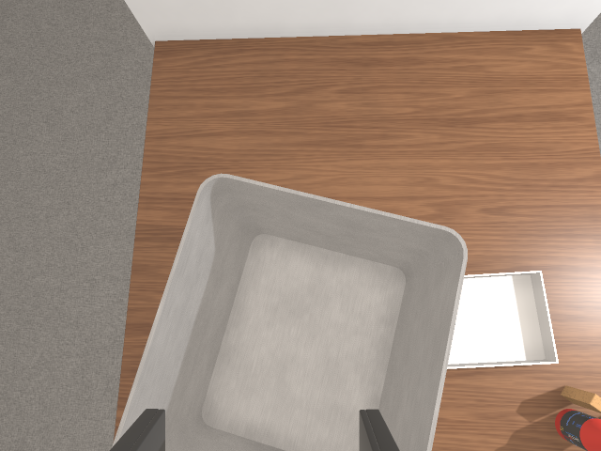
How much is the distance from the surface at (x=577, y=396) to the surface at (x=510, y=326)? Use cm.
13.7
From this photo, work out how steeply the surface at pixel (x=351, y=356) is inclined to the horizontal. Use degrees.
0
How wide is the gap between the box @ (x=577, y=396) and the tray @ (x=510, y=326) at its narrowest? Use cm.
4.7
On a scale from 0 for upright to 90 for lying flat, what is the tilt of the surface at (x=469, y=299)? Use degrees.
90
